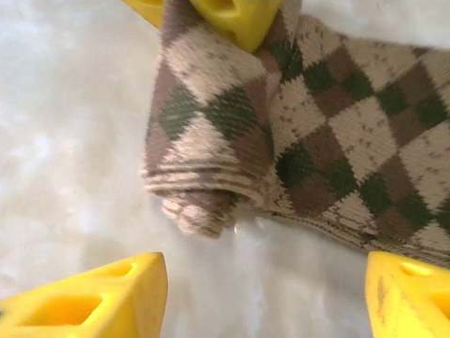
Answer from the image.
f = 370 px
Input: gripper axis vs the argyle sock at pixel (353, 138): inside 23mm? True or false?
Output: False.
